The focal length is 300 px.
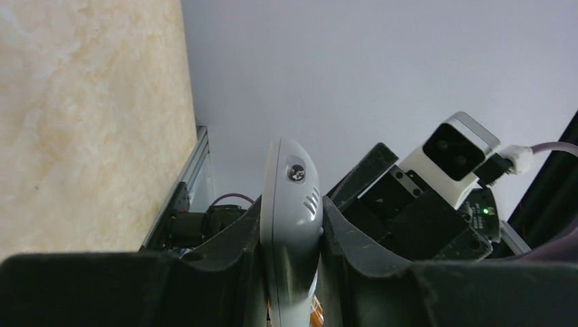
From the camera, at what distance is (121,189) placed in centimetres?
36.4

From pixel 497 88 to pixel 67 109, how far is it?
32.90 inches

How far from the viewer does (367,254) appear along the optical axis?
7.9cm

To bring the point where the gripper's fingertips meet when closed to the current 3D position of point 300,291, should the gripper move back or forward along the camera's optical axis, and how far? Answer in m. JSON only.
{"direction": "back", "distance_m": 0.042}

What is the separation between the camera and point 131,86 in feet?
1.229

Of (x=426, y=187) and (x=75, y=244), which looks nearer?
(x=426, y=187)

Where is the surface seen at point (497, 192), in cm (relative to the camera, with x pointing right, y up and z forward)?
(61.3, -8.7, 87.8)

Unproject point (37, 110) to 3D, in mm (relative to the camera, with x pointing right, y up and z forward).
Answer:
(-203, 42, 230)

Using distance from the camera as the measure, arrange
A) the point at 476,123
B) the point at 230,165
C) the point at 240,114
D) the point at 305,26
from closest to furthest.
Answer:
the point at 476,123, the point at 305,26, the point at 240,114, the point at 230,165

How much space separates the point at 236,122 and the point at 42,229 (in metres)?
0.535

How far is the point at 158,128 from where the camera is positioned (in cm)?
46.5

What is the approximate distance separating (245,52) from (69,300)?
2.236 ft

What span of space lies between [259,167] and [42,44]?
614 millimetres

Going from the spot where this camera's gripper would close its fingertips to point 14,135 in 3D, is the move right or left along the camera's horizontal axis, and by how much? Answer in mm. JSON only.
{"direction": "left", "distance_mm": 203}

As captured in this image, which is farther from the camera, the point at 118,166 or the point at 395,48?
the point at 395,48

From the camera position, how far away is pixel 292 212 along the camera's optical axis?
9.5 cm

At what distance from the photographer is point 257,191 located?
2.869 ft

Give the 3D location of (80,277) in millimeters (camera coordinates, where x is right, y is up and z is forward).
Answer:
(-24, -13, 32)

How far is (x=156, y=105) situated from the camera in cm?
45.3

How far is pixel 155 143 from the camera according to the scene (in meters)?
0.456

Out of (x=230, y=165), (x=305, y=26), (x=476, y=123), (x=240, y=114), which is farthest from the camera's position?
(x=230, y=165)

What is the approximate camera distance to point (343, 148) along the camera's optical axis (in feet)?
2.603

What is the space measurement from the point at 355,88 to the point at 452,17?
9.72 inches

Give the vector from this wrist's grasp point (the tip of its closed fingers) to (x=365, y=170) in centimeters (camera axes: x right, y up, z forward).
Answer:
(6.0, 1.3, 9.6)

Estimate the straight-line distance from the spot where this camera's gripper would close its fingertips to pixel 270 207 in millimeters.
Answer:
56

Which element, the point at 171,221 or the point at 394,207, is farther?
the point at 171,221

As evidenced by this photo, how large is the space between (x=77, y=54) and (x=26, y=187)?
130 millimetres
